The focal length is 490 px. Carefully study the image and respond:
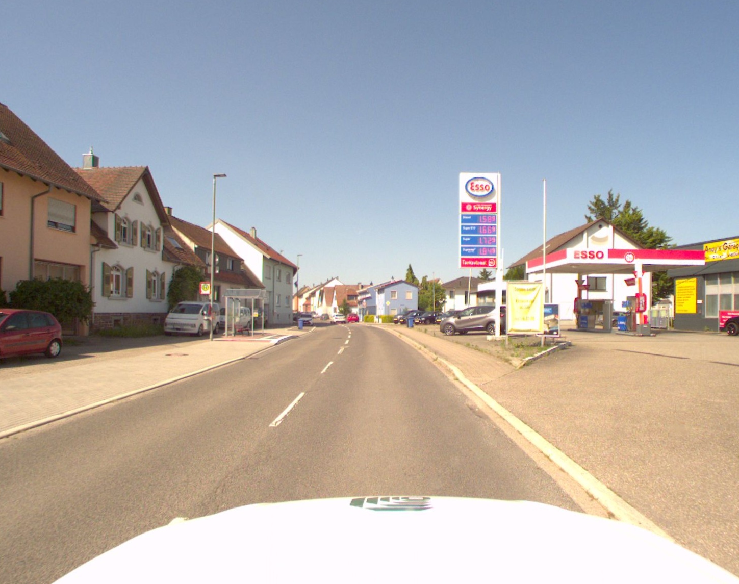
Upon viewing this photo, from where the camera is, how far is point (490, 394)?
8.75 m

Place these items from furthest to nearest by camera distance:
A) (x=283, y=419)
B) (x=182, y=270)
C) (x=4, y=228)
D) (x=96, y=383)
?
(x=182, y=270) → (x=4, y=228) → (x=96, y=383) → (x=283, y=419)

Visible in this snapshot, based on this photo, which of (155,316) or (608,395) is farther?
(155,316)

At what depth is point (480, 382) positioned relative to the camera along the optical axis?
1002 cm

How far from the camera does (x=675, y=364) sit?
1208 cm

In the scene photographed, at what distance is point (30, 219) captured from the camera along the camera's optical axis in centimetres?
2096

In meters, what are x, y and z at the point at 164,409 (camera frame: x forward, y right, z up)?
(8.01, -3.30, -1.87)

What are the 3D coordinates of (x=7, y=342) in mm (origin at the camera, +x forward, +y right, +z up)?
(13317, -9556, -1330)

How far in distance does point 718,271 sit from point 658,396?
30.6 meters

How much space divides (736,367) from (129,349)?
19.2 meters

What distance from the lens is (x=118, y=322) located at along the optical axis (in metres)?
27.0

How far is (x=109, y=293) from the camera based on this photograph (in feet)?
85.8

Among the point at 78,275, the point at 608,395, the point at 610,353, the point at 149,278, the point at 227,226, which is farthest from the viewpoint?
the point at 227,226

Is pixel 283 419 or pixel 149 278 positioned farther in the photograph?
pixel 149 278

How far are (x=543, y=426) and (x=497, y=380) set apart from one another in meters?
4.02

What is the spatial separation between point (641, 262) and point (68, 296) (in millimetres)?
27890

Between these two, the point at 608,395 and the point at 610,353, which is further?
the point at 610,353

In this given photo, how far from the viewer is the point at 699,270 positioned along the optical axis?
33.7 m

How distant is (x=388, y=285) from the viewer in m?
78.4

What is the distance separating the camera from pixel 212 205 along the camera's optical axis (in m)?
24.9

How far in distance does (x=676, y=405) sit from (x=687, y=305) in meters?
32.9

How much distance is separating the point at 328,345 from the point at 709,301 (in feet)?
90.0

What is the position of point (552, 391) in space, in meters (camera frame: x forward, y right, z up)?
(8.76, 3.29, -1.77)
